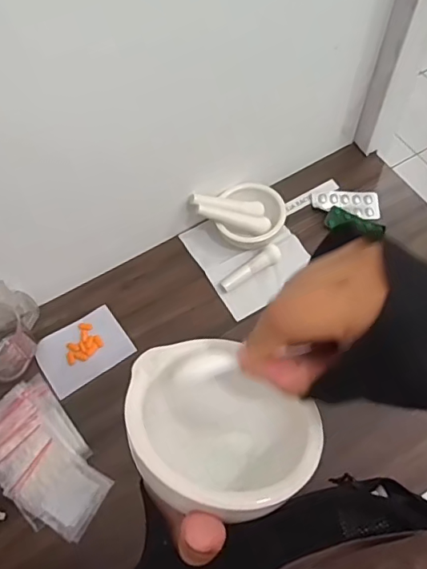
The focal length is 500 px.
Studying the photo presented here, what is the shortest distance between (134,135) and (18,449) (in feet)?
1.34

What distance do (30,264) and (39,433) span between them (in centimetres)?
21.4

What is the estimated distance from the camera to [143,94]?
630mm

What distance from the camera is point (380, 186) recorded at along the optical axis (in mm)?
759

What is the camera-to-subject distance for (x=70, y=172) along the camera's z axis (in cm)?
65.1

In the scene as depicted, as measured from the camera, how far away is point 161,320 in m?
0.68

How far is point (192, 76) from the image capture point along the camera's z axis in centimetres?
61.8

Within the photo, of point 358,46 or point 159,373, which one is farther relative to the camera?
point 358,46

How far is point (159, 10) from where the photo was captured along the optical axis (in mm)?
570

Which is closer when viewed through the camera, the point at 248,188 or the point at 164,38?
the point at 164,38

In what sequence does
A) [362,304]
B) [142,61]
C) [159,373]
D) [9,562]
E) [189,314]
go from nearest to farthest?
[362,304]
[159,373]
[9,562]
[142,61]
[189,314]

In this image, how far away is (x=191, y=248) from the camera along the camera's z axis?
2.381 feet

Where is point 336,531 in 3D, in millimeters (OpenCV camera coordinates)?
(109, 219, 448)

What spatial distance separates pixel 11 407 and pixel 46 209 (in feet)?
0.82

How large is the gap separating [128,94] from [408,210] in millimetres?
420

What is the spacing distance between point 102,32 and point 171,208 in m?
0.23

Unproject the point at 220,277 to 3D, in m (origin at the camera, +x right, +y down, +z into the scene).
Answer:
(0.010, -0.010, 0.688)

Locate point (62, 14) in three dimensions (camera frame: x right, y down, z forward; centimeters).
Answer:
(-16.9, -30.5, 57.1)

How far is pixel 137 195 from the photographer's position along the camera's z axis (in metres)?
0.69

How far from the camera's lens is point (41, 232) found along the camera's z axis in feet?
2.16

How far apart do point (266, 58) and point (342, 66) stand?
0.10m

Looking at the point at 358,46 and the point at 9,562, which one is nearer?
the point at 9,562

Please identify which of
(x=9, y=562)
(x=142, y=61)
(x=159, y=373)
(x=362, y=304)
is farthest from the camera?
(x=142, y=61)
